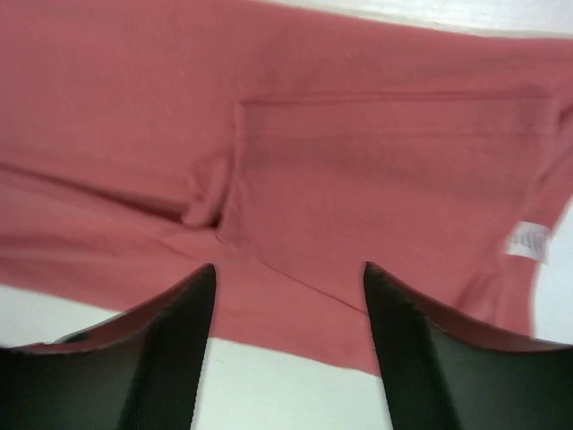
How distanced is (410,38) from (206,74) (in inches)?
4.98

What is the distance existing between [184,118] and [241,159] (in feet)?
0.15

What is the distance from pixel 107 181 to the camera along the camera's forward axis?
0.26 m

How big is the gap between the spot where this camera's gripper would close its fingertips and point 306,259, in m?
0.12

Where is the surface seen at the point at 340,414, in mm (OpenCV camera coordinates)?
(45, 184, 332)

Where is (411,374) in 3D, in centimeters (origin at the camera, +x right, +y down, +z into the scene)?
(3.1, 4.0, 9.1)

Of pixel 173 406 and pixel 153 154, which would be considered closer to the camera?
pixel 173 406

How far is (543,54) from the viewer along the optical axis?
201mm

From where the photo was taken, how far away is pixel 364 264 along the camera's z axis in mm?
266

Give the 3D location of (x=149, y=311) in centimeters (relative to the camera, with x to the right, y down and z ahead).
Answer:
(-3.9, 2.4, 9.4)

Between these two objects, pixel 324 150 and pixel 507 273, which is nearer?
pixel 324 150

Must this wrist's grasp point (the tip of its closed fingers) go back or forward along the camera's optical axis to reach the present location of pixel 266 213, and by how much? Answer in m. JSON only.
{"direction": "forward", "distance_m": 0.108}

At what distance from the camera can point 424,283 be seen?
0.27 metres

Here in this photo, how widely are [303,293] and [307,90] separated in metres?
0.15

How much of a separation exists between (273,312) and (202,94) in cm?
17.6

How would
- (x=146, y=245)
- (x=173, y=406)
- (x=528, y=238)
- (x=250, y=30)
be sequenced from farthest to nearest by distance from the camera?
(x=146, y=245), (x=528, y=238), (x=250, y=30), (x=173, y=406)

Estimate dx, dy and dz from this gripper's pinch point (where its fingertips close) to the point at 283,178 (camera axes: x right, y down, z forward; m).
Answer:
(-0.006, -0.047, 0.096)

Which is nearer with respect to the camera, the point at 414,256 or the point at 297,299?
the point at 414,256

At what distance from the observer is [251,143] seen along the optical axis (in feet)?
0.78

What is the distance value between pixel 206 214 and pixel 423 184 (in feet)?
0.51

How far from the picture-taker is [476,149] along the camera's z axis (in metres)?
0.22

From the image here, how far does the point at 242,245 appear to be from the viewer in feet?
0.88

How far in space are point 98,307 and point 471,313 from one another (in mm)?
313

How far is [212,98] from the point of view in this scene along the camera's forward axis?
0.752ft

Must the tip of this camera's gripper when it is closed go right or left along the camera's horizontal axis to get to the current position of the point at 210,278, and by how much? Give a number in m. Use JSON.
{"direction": "left", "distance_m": 0.031}

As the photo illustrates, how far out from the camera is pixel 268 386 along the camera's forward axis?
0.33 meters

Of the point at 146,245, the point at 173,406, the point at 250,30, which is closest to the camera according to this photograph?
the point at 173,406
